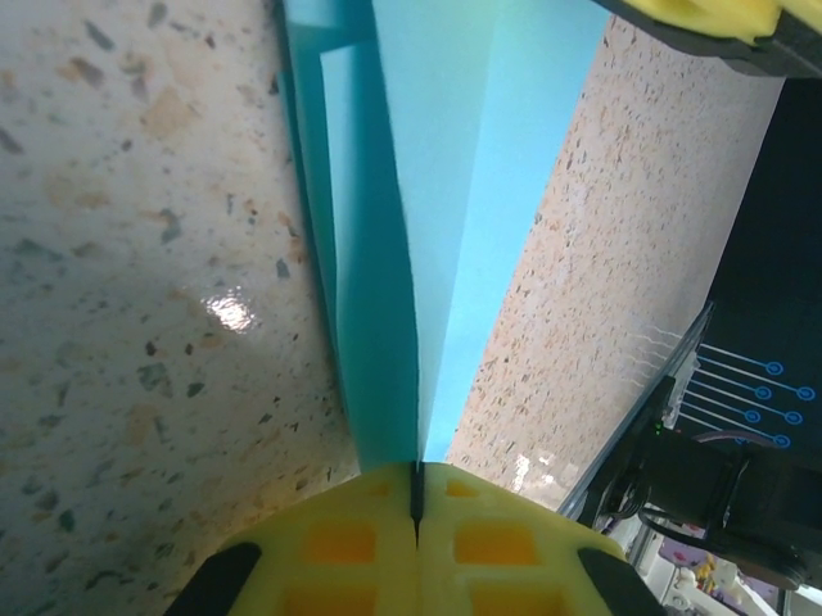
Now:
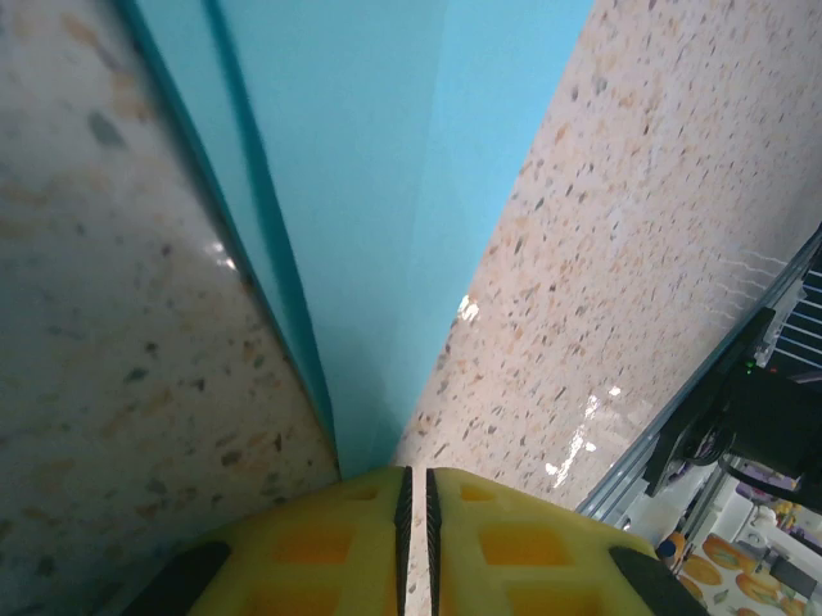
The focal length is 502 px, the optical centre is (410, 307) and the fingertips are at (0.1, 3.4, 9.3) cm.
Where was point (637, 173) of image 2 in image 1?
[563, 274]
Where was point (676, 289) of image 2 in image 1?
[594, 360]
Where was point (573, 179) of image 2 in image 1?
[521, 280]
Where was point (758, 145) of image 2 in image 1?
[647, 247]
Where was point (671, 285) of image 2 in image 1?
[590, 357]
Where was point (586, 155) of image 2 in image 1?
[529, 264]
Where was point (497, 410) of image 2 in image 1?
[466, 458]
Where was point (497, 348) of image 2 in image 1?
[468, 406]
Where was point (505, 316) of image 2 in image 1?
[475, 381]
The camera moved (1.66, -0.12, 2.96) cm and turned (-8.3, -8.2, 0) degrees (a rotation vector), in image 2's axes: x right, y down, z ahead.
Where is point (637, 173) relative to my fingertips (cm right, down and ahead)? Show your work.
In image 1: (563, 274)
Lens distortion: small
Without the rotation = (563, 274) rotated by (8.3, 8.2, 0) degrees = (650, 196)
Parallax in y = 196 - 173 = 23 px
Pixels from centre = 196 - 307 = -111 px
Depth = (focal length × move down - pixels from centre × move ahead) / parallax = (502 × (-0.12) - (-111) × 2.96) / 23 = (-60.24 - (-328.56)) / 23 = 268.32 / 23 = 11.7 cm
Right of the camera = (x - centre x) × depth / focal length = (637 - 410) × 11.7 / 502 = 5.3 cm
Down from the camera = (y - centre y) × depth / focal length = (173 - 307) × 11.7 / 502 = -3.1 cm
From the fingertips = (right, down, depth) - fingertips = (5.3, -3.1, 11.7) - (0.1, 3.4, 9.3) = (5.2, -6.5, 2.4) cm
Between the fingers? no
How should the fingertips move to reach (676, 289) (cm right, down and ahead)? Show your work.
In image 1: (594, 360)
Lens distortion: small
Without the rotation = (594, 360) rotated by (8.3, 8.2, 0) degrees = (680, 288)
Parallax in x = 680 - 676 = 4 px, too small to triangulate
Depth ≈ 18.8 cm
Right of the camera = (x - centre x) × depth / focal length = (676 - 410) × 18.8 / 502 = 10.0 cm
Down from the camera = (y - centre y) × depth / focal length = (289 - 307) × 18.8 / 502 = -0.7 cm
From the fingertips = (right, down, depth) - fingertips = (10.0, -0.7, 18.8) - (0.1, 3.4, 9.3) = (9.9, -4.1, 9.5) cm
Between the fingers? no
